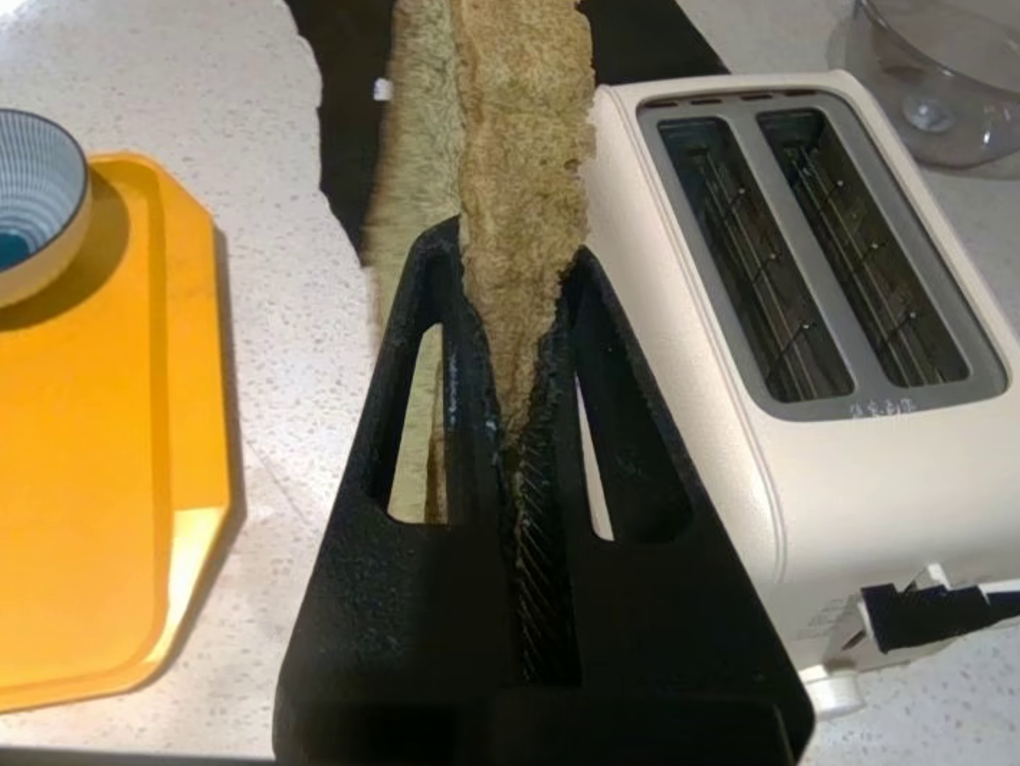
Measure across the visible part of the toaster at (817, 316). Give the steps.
Physical size ~ 22.7 cm
Endpoints: (697, 79), (976, 631)
Size in the image = sqrt((976 - 697)**2 + (631 - 79)**2) = 619 px
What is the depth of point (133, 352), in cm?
48.9
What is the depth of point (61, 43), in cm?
62.2
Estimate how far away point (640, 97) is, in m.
0.377
